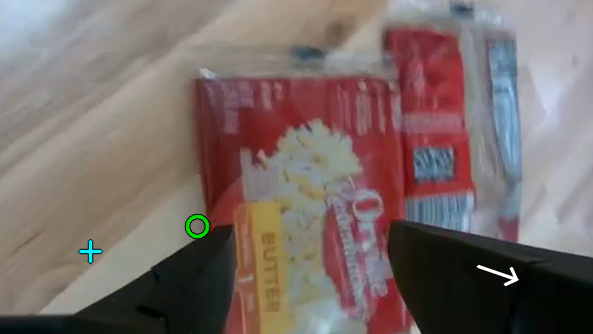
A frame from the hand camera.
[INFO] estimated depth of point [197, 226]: 150 millimeters
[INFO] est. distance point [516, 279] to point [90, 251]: 124 millimeters
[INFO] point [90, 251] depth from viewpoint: 126 millimeters
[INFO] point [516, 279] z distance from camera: 62 millimeters
